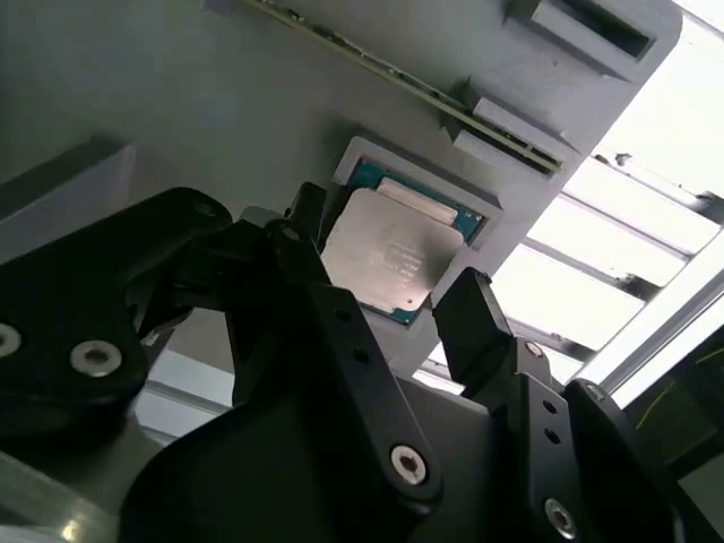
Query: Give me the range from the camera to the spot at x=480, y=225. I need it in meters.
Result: I'd say 0.156m.
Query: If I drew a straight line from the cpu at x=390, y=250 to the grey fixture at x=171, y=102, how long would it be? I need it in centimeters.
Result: Looks like 9.0cm.
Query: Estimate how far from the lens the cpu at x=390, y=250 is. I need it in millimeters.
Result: 159mm from the camera.
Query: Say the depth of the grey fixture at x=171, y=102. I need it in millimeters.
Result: 150mm from the camera.
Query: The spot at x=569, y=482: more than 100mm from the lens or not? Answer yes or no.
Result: No.
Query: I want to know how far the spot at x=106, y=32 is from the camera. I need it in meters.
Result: Around 0.140m.
